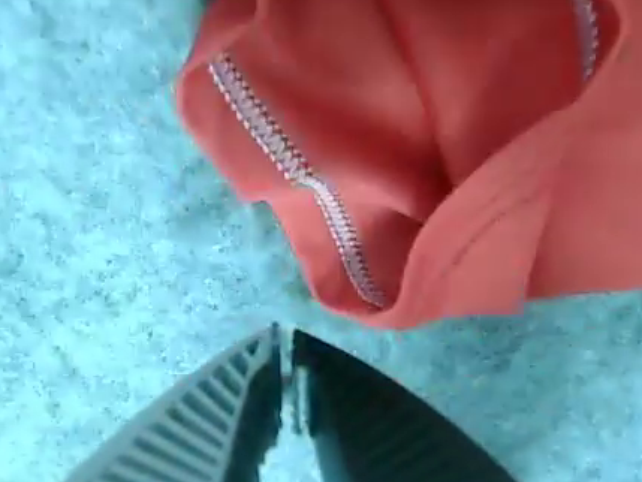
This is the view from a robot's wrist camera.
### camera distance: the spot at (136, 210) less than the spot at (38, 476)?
yes

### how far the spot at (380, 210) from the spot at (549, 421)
roughly 104 mm

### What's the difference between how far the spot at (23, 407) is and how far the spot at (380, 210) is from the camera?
roughly 42 mm

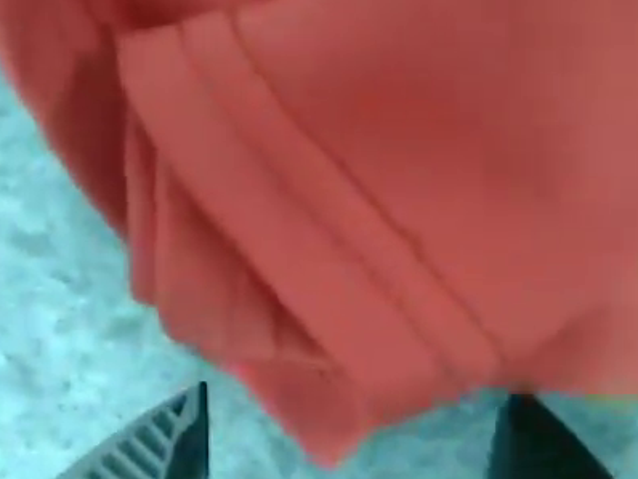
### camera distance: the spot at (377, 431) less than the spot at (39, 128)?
no

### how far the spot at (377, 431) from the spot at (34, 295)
roughly 74 mm

